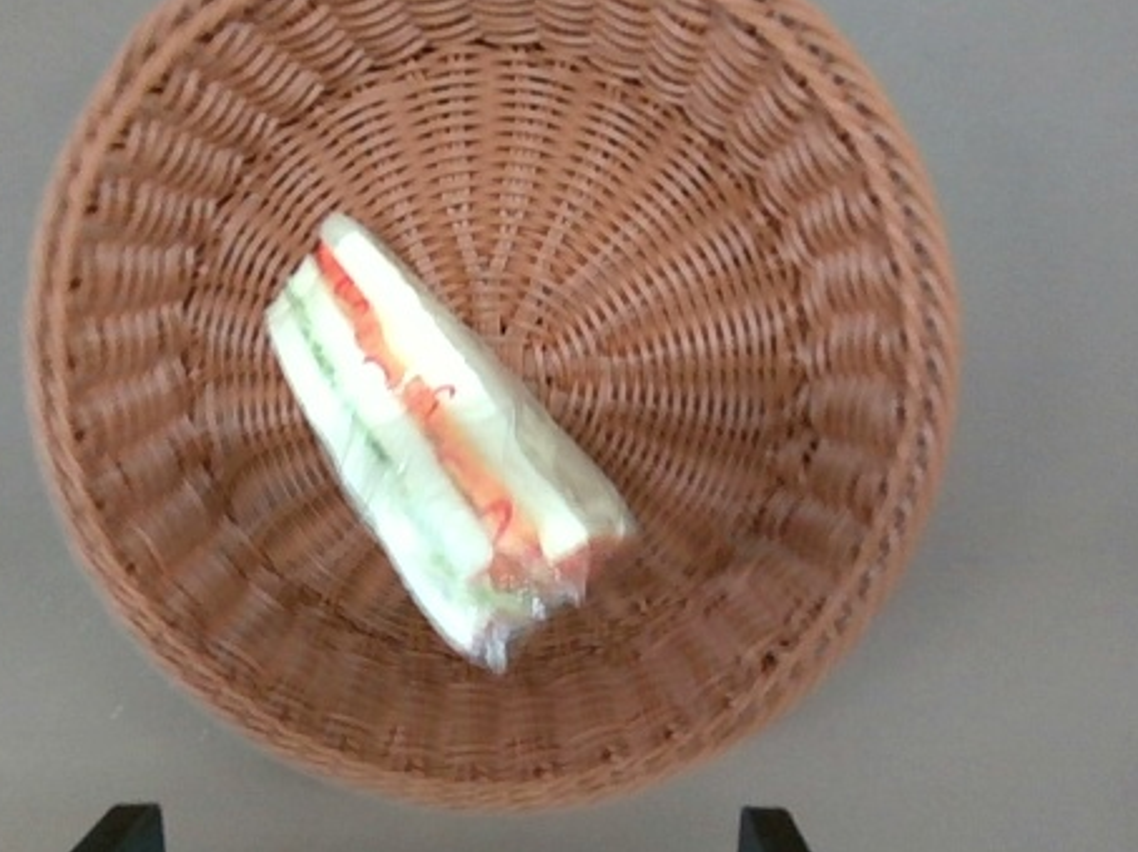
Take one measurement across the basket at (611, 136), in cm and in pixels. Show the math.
Actual size ~ 28.8 cm
Edges: (28, 350), (955, 350)
Apparent size = 955 - 28 = 927 px
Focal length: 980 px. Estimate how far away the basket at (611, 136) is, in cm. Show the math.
Distance = focal length * actual size / apparent size = 980 * 28.8 / 927 = 30.4 cm
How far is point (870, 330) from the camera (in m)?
0.31
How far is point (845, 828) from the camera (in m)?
0.40
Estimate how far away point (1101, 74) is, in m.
0.33
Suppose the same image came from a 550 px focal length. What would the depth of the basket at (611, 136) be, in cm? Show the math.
Distance = focal length * actual size / apparent size = 550 * 28.8 / 927 = 17.1 cm
